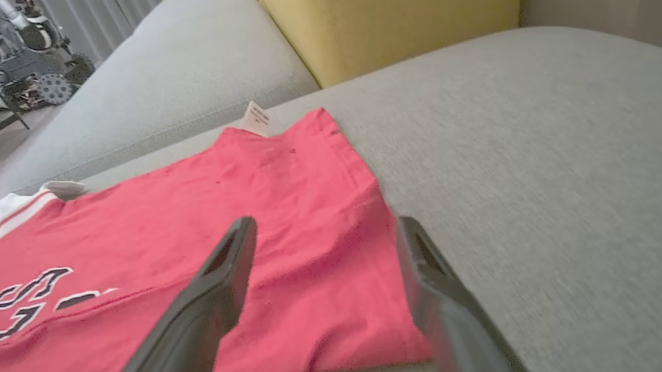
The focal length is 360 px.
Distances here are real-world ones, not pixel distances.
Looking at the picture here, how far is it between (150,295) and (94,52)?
12.450 ft

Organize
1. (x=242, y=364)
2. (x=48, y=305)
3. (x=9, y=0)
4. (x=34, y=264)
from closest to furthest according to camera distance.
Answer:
(x=242, y=364)
(x=48, y=305)
(x=34, y=264)
(x=9, y=0)

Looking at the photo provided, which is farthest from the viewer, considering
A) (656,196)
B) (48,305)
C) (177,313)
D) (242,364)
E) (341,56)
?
(341,56)

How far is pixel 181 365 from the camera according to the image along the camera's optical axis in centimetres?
6.7

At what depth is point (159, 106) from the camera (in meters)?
0.583

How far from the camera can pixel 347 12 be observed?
0.481m

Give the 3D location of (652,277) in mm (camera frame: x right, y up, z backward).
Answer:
(139, -40, -151)

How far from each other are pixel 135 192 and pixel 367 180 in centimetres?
20.6

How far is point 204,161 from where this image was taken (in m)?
0.303

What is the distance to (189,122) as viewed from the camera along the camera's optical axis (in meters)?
0.552

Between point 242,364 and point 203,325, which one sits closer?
point 203,325

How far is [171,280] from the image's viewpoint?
0.201 meters

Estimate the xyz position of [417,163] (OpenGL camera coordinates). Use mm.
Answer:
(58, 15, -243)

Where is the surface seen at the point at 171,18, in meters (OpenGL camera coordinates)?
(-0.573, 0.605, -1.276)

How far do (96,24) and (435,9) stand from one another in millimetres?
3554

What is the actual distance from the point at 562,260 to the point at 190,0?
187.3cm

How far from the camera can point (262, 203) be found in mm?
239

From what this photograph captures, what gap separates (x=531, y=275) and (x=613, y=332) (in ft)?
0.119

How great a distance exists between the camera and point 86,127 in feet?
1.947

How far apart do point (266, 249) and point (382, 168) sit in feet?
0.327

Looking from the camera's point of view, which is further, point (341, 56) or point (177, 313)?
point (341, 56)

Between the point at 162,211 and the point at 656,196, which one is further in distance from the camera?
the point at 162,211

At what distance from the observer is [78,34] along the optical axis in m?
3.043
